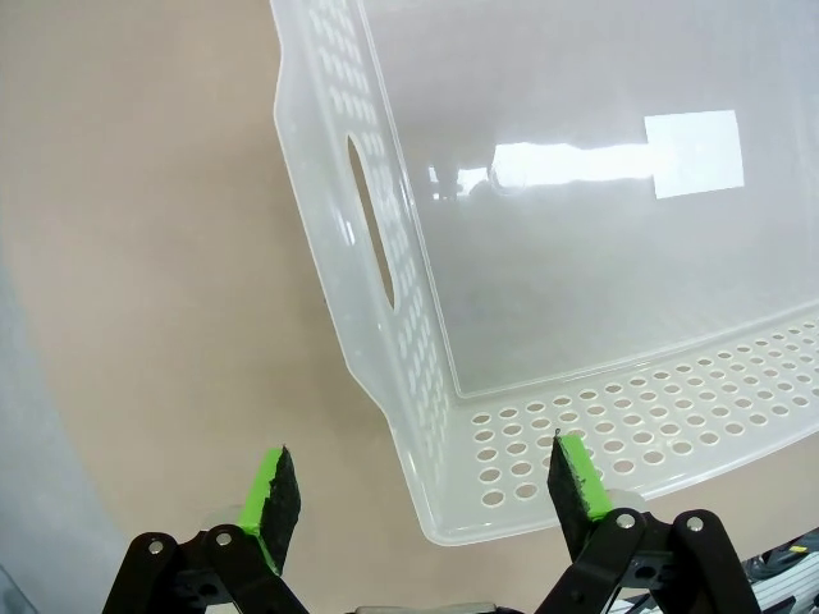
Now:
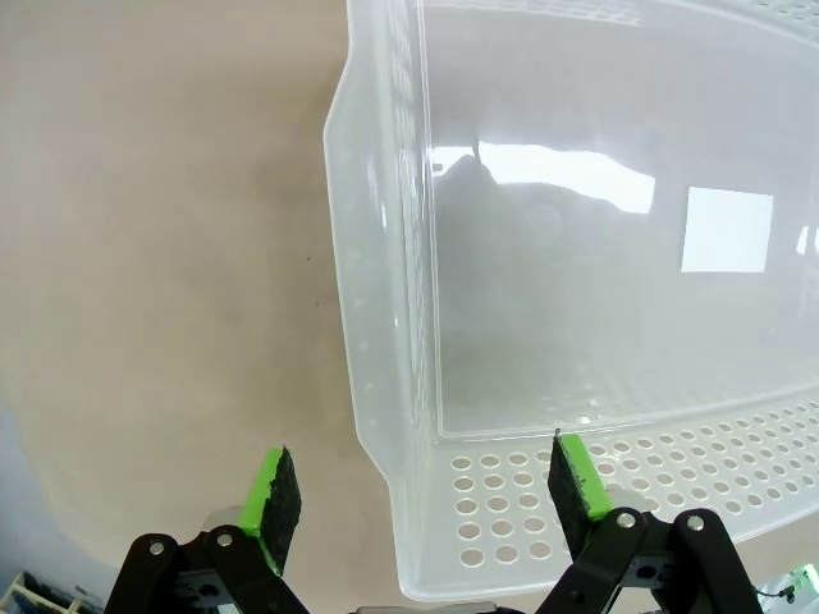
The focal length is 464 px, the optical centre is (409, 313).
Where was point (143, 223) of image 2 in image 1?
[182, 309]
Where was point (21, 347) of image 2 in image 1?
[100, 436]
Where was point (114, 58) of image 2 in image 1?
[120, 178]
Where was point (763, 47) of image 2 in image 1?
out of view
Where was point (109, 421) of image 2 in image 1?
[190, 484]
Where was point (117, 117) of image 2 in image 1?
[136, 227]
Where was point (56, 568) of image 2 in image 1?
out of view
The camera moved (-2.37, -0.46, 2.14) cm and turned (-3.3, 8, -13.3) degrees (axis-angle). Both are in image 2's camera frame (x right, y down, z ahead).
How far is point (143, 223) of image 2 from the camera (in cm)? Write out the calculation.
Match in image 1: (182, 309)
Lens distortion: too large to triangulate
Depth by eye ≈ 16.7 cm
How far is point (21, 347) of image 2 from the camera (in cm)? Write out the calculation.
Match in image 1: (100, 436)
Lens distortion: too large to triangulate
Depth by eye ≈ 18.9 cm
